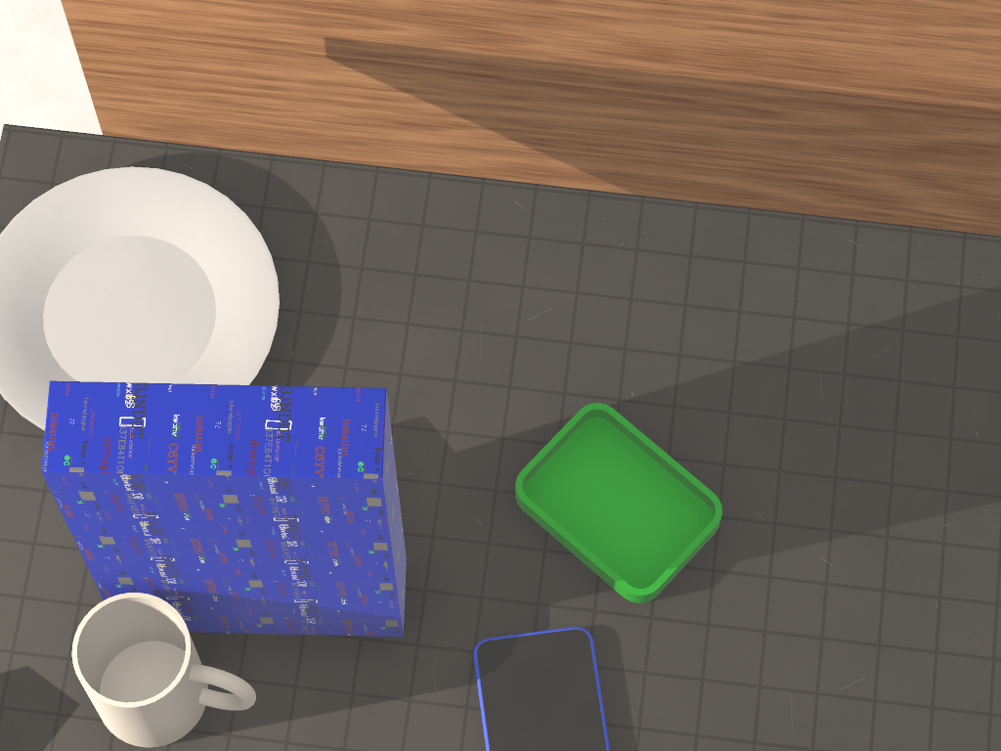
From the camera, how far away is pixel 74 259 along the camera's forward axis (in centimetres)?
175.5

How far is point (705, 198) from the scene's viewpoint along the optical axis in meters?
2.141

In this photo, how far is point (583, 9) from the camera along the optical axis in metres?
1.883

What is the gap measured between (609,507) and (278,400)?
0.351 metres

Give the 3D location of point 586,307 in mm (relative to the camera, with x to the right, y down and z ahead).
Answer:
(56, -44, 1746)

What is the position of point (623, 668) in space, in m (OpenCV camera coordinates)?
(0.076, 0.182, 1.656)

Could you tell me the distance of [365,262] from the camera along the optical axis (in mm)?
1758

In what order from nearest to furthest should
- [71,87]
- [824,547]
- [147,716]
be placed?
[147,716], [824,547], [71,87]

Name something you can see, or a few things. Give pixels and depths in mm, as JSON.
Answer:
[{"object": "box", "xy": [235, 502], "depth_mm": 1428}, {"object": "mug", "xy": [144, 663], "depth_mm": 1654}]

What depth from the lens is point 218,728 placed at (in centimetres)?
164.3

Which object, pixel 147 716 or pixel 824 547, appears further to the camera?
pixel 824 547

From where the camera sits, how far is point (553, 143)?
2083mm

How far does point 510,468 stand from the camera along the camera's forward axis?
1705 mm

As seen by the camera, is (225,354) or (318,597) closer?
(318,597)

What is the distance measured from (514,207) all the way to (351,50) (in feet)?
0.903

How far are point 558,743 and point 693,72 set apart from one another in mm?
558

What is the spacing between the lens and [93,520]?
146.3cm

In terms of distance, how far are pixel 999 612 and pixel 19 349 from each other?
64.7cm
